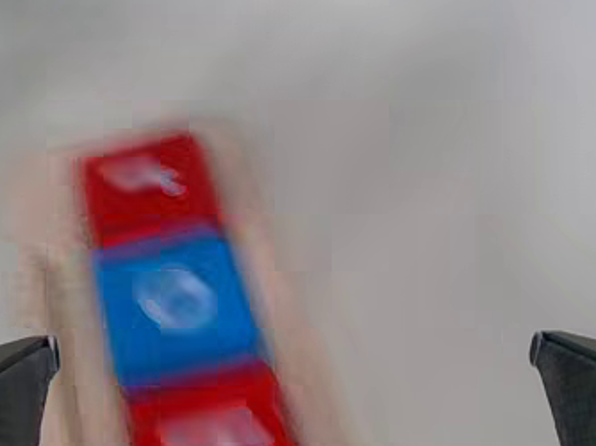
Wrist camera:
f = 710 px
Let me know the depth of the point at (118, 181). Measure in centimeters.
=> 16.4 centimeters.
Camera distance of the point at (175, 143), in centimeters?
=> The point at (175, 143) sits about 17.1 centimeters away.
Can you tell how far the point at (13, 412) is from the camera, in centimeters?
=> About 8.3 centimeters from the camera.
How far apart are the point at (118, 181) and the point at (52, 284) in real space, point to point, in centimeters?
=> Approximately 2.8 centimeters.
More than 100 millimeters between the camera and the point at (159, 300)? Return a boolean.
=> True
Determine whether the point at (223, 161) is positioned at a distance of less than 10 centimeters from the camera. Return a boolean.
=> False
